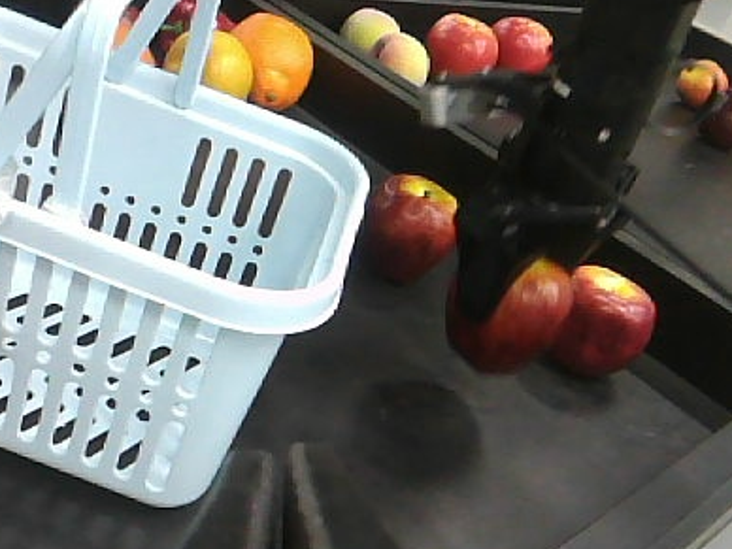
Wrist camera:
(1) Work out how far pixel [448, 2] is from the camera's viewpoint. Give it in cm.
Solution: Approximately 139.5 cm.
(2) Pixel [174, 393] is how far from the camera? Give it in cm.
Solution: 40.2 cm or so.
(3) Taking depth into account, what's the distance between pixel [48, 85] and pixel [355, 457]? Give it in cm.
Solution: About 30.2 cm.
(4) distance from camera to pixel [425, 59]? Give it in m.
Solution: Somewhere near 1.133 m.
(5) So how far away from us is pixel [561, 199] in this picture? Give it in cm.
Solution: The camera is 54.4 cm from pixel [561, 199].
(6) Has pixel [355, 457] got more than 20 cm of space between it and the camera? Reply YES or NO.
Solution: YES
